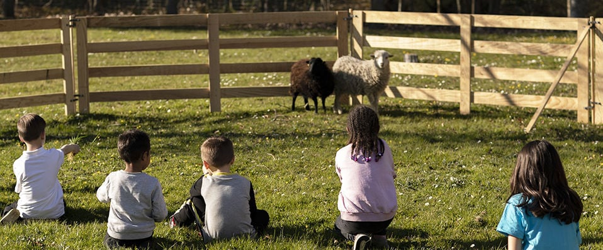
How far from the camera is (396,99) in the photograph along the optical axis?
26.1 m

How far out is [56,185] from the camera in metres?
12.3

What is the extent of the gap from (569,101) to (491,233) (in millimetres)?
10273

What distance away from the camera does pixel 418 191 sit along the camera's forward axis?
47.1ft

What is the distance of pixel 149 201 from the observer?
10.5 m

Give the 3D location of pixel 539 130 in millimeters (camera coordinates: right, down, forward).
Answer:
(3518, 74, 20437)

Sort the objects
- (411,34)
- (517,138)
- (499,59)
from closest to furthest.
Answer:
1. (517,138)
2. (499,59)
3. (411,34)

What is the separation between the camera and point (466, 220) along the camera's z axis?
12.5m

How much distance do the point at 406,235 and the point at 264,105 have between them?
44.1 ft

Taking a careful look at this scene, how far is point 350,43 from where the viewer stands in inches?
1001

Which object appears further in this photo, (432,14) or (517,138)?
(432,14)

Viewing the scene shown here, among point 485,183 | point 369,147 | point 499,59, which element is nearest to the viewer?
point 369,147

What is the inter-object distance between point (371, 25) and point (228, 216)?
4512 cm

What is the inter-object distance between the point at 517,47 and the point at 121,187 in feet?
42.2

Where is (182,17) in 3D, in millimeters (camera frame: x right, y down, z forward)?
(-2068, -1866, 24000)

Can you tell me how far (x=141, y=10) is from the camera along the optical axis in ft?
221

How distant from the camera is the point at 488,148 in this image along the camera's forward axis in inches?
720

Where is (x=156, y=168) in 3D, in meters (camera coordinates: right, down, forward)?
(-1.73, 0.52, 16.48)

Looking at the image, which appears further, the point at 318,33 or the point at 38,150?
the point at 318,33

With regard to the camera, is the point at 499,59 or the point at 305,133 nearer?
the point at 305,133

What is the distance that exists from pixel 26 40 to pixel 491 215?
3400 cm

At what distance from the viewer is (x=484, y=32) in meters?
52.3

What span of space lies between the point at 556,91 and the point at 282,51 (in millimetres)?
14271
